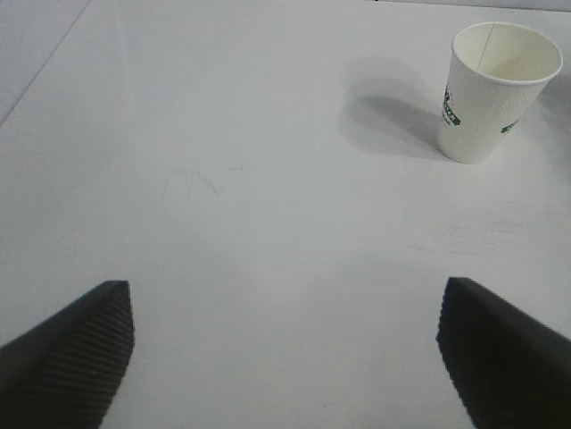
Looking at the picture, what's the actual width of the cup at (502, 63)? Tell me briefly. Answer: 78 mm
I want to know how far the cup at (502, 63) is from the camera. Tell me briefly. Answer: 446 mm or so.
